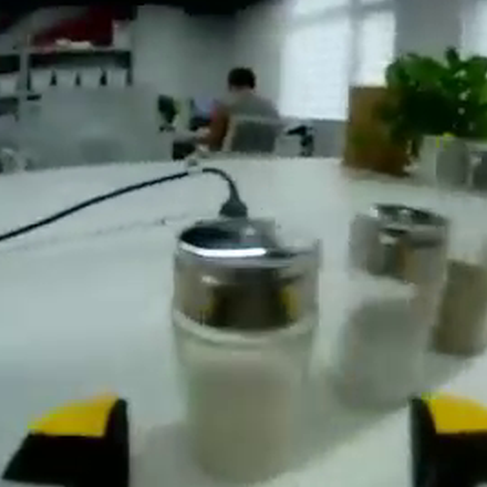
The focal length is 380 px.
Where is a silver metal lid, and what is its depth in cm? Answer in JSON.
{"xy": [247, 274], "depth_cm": 9.8}
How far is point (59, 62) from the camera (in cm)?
397.2
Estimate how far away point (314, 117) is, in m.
3.856
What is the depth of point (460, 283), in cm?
19.5
